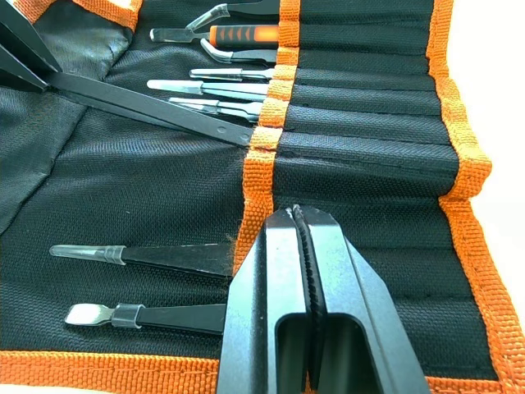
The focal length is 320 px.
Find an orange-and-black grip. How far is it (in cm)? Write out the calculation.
Position in the image: (247, 36)
Edge pixels: (210, 36), (278, 36)
Size in pixels = 278 - 210 = 68 px
True size ≈ 3.4 cm
Depth = focal length · true size / size in pixels = 320 · 3.4 / 68 = 16.0 cm
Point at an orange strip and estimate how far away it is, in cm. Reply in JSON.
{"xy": [505, 340], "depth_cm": 8.2}
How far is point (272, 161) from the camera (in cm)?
10.6
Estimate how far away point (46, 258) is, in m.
0.10
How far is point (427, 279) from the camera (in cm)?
9.8
